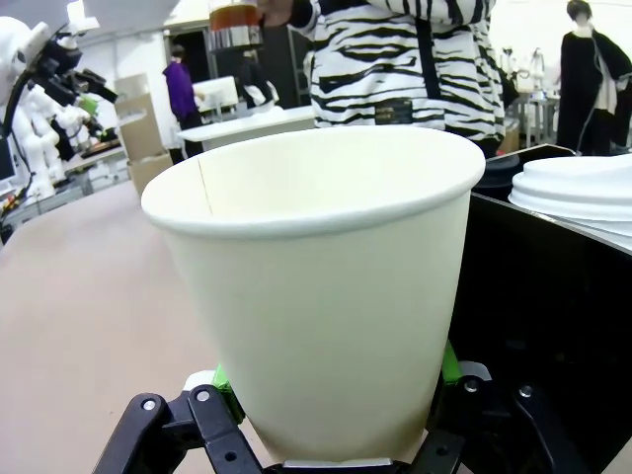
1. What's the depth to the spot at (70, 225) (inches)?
Roughly 25.7 inches from the viewpoint.
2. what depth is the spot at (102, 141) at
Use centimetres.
That's 207.0 centimetres.
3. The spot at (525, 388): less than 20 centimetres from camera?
Yes
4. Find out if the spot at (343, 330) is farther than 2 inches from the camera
Yes
